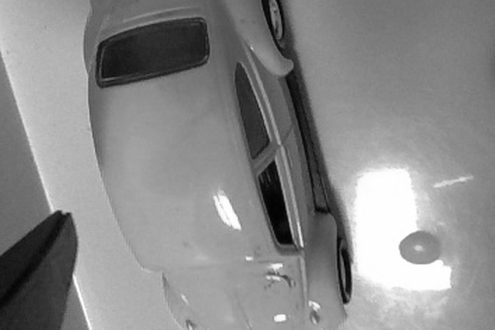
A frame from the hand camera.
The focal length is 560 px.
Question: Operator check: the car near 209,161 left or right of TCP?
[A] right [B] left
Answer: B

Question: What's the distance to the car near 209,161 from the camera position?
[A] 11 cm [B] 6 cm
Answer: A

